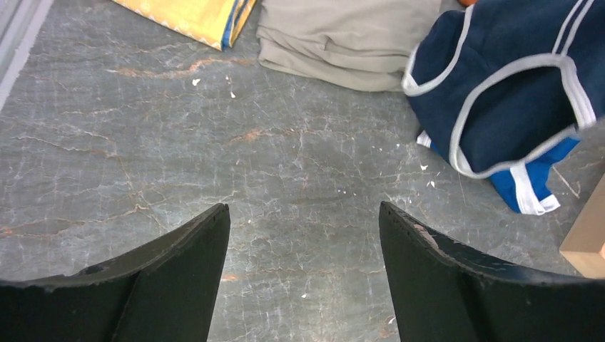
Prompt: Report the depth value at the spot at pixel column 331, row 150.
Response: 39.6cm

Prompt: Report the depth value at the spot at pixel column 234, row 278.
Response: 34.5cm

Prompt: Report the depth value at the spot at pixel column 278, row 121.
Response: 39.0cm

